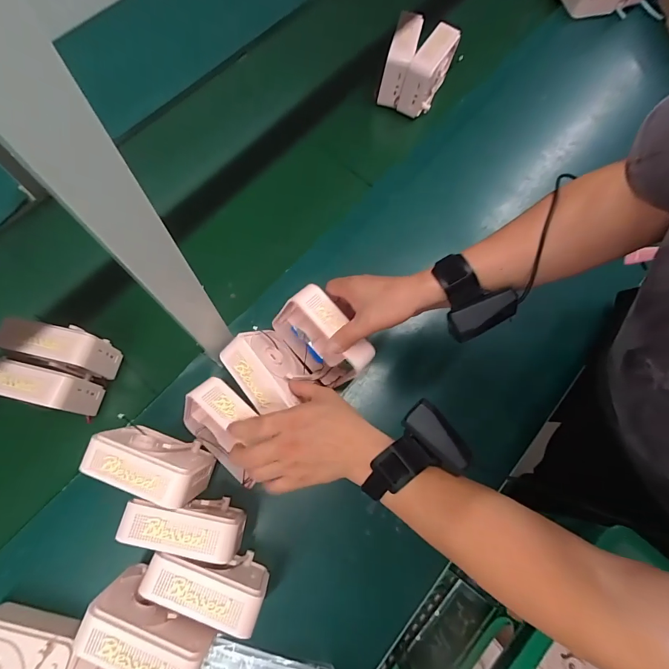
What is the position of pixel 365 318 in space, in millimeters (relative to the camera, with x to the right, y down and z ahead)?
(32, -18, 403)

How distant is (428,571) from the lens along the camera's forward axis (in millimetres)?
449

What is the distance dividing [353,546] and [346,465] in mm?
176

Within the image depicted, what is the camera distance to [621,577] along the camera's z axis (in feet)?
0.880

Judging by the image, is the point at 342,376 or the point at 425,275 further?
the point at 342,376

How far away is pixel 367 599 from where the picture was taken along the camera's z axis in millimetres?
447

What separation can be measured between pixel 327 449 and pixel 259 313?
10.41 inches

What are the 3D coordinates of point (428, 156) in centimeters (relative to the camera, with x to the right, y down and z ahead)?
(16.5, -32.0, 66.4)

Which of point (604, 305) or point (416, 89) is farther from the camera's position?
point (416, 89)

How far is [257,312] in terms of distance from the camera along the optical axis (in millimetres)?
549

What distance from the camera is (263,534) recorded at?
17.97 inches

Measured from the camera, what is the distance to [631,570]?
274 mm

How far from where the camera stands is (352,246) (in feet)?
2.013

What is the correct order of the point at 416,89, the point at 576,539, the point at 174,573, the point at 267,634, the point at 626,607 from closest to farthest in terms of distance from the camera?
the point at 626,607 < the point at 576,539 < the point at 174,573 < the point at 267,634 < the point at 416,89

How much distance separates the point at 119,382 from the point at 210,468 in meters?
0.200

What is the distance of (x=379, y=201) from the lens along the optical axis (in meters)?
0.595

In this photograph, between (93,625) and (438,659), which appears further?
(438,659)

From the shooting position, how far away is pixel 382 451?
0.346 metres

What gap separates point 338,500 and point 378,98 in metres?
0.696

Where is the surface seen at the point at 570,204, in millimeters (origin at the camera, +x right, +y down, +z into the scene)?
(223, -123, 362)

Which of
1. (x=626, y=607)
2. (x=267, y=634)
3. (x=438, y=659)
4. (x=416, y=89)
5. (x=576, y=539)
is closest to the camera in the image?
(x=626, y=607)

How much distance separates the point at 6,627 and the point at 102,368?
0.299 meters

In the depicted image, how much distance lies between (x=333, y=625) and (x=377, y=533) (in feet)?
0.388
